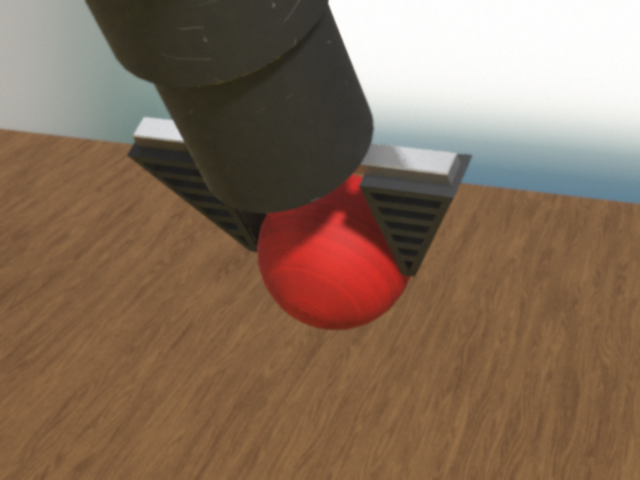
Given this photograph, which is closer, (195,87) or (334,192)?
(195,87)

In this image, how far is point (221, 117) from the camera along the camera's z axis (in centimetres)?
49.2

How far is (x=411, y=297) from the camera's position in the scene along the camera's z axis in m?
3.67

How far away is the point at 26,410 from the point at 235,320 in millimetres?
627

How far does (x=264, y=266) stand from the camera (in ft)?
1.89

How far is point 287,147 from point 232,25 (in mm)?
58

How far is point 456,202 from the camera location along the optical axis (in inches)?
173.56

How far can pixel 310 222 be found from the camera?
561 millimetres

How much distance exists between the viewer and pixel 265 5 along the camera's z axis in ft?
1.50

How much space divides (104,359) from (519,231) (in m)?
1.38

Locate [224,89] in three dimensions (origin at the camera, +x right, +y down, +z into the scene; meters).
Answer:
(-0.028, -0.045, 0.482)

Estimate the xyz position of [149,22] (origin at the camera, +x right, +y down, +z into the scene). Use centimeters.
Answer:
(-4.8, -6.1, 45.5)

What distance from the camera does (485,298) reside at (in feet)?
12.10

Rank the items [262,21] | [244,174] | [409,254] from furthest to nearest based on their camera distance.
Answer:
[409,254] → [244,174] → [262,21]

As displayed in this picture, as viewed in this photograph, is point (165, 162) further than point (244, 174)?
Yes

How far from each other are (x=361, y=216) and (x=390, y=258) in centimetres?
1.8

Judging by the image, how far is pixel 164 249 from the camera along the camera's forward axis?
3881mm

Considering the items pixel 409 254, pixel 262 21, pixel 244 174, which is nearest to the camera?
pixel 262 21

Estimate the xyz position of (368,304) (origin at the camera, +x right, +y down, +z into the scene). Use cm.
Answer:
(1.7, 2.3, 56.7)

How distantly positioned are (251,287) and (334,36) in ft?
10.41

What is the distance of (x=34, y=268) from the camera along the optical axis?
3.70m

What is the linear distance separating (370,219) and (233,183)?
64 millimetres

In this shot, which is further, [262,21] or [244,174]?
[244,174]
